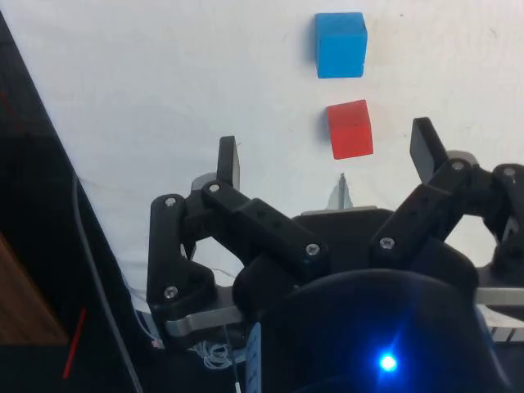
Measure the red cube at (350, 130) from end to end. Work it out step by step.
Physical size ≈ 6.6 cm
Opposite edges: (346, 103), (354, 155)
Size in the image = sqrt((354 - 346)^2 + (155 - 103)^2) = 53 px
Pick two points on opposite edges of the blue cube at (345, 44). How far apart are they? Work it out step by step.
Physical size ≈ 5.0 cm
Opposite edges: (316, 45), (366, 44)
Size in the image = sqrt((366 - 316)^2 + (45 - 44)^2) = 50 px
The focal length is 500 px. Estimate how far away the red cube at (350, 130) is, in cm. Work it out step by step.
Depth = focal length * physical size / size in the image = 500 * 6.6 / 53 = 62.3 cm
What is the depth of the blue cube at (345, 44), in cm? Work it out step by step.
Depth = focal length * physical size / size in the image = 500 * 5.0 / 50 = 50.0 cm
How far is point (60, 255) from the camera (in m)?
1.329
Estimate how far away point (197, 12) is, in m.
0.542
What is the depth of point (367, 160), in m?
0.690
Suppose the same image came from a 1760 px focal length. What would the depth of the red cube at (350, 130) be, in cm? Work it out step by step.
Depth = focal length * physical size / size in the image = 1760 * 6.6 / 53 = 219.2 cm
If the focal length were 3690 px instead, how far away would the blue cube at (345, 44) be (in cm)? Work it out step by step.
Depth = focal length * physical size / size in the image = 3690 * 5.0 / 50 = 369.0 cm
